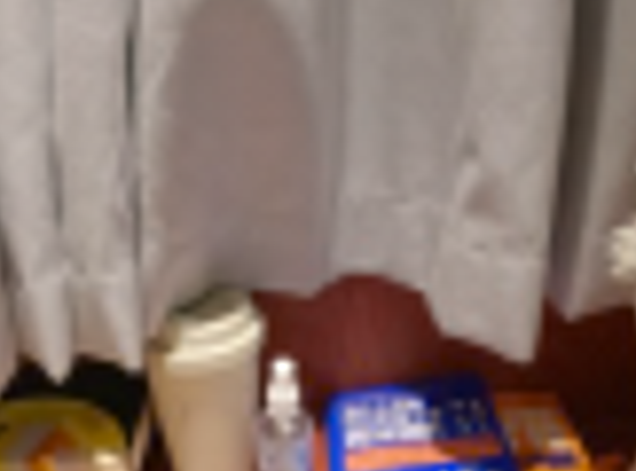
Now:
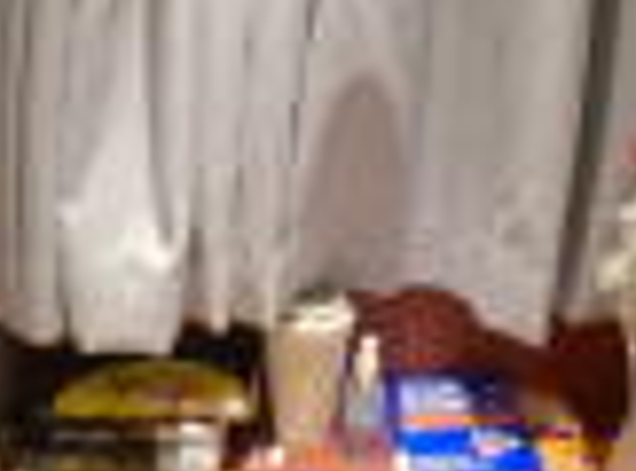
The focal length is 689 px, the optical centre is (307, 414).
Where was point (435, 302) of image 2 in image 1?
[381, 296]
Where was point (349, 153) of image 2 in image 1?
[225, 98]
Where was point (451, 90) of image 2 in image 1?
[381, 2]
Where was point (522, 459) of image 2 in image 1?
out of view
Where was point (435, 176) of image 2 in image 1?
[367, 123]
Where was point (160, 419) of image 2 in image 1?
out of view
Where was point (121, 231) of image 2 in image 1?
out of view
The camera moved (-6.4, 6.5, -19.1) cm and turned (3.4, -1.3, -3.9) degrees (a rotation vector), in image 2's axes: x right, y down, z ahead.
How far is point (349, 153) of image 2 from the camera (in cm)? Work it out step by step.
Match in image 1: (225, 98)
Lens distortion: too large to triangulate
Estimated depth ≈ 57.3 cm
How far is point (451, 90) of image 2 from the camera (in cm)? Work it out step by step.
Match in image 1: (381, 2)
Lens distortion: too large to triangulate
Estimated depth ≈ 63.1 cm
